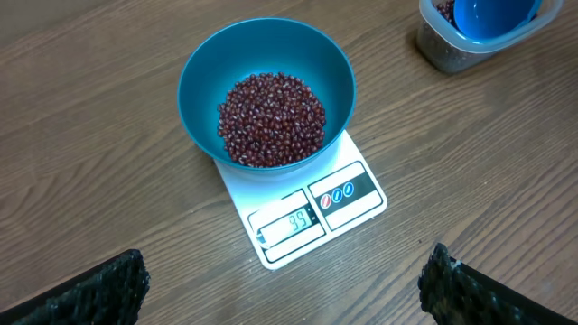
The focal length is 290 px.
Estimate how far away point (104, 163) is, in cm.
36.3
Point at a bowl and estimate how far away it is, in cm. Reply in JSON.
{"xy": [272, 44], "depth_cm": 33.0}
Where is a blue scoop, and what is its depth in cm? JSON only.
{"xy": [486, 18], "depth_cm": 38.0}
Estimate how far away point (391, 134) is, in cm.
37.2
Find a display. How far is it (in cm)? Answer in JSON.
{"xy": [295, 221], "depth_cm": 31.7}
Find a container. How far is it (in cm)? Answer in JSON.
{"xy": [454, 52], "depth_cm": 35.6}
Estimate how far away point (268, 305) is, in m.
0.304
